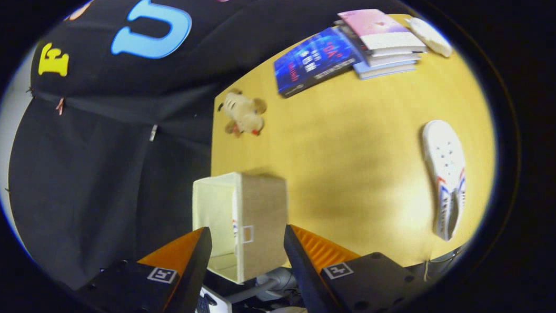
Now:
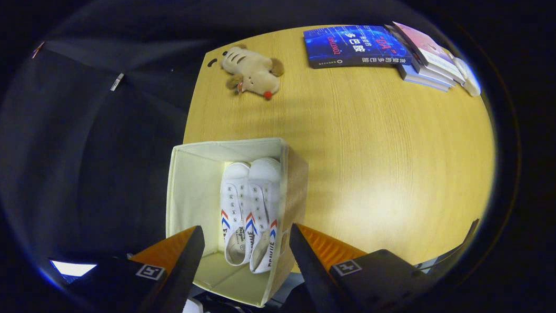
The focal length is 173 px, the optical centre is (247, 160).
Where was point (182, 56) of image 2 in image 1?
[200, 102]
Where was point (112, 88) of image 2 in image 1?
[151, 139]
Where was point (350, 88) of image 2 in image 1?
[314, 108]
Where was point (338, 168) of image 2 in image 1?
[311, 180]
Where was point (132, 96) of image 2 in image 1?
[169, 142]
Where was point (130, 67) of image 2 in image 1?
[160, 119]
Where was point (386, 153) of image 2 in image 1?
[350, 159]
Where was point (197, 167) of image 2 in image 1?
[212, 194]
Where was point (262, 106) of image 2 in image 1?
[255, 141]
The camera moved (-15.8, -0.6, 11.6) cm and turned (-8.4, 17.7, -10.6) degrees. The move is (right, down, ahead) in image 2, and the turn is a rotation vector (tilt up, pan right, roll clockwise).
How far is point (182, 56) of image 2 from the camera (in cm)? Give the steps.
Match in image 1: (200, 102)
Lens distortion: too large to triangulate
Estimated depth ≈ 69.7 cm
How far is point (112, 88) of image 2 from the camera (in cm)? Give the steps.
Match in image 1: (151, 139)
Lens distortion: too large to triangulate
Estimated depth ≈ 62.4 cm
